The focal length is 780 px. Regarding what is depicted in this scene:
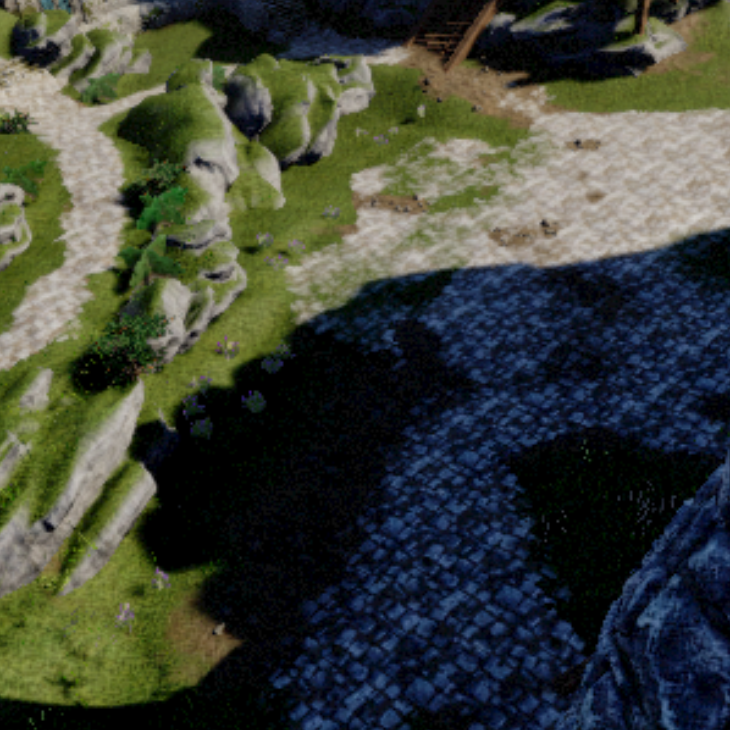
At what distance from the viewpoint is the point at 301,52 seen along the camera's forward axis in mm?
40641

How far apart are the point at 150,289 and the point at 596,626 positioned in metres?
13.5

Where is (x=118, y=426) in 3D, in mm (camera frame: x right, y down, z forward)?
(-5545, 1372, 16630)

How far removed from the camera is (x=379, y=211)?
29.3m

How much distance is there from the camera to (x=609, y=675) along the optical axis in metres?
4.65

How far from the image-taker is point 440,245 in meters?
26.8

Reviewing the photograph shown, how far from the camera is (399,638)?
15.0 metres

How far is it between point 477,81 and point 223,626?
28.9 meters

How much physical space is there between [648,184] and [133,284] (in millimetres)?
17796

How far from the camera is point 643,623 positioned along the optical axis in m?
4.38

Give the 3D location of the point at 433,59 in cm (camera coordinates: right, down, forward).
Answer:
(269, -1400, 3809)

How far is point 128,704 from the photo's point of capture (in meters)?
13.7

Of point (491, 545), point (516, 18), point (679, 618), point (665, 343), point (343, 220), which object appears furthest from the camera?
point (516, 18)

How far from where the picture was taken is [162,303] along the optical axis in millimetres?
20631

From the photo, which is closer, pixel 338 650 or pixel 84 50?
pixel 338 650

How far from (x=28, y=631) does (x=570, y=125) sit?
28758 mm

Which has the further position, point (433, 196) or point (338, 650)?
point (433, 196)

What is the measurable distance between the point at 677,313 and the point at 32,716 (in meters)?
19.0

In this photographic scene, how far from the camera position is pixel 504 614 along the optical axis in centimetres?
1548

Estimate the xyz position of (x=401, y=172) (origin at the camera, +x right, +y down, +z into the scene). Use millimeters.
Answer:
(1093, -7546, 32136)

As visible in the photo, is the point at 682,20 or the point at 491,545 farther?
the point at 682,20

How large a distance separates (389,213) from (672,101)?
13.8m

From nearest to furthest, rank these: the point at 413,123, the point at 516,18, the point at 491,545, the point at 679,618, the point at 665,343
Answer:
the point at 679,618 → the point at 491,545 → the point at 665,343 → the point at 413,123 → the point at 516,18
